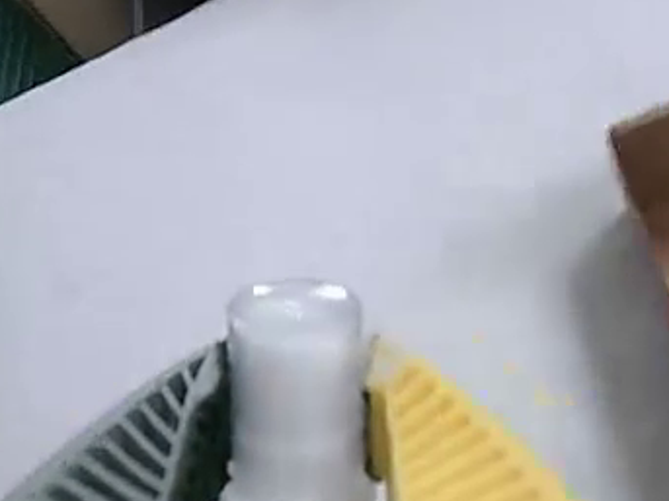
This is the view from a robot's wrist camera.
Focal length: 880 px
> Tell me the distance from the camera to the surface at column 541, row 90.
39.3cm
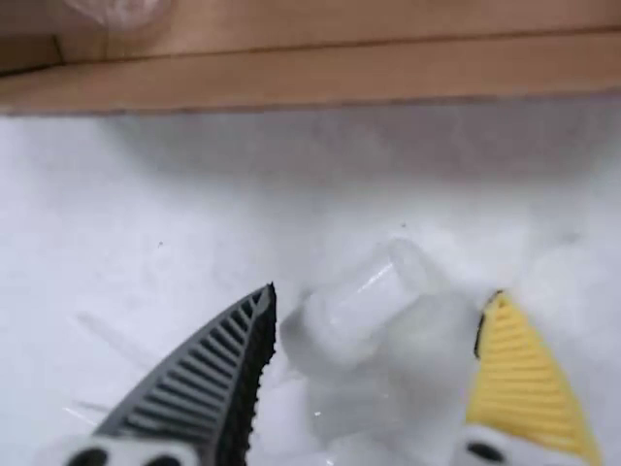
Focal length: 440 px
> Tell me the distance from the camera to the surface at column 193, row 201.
13.7cm
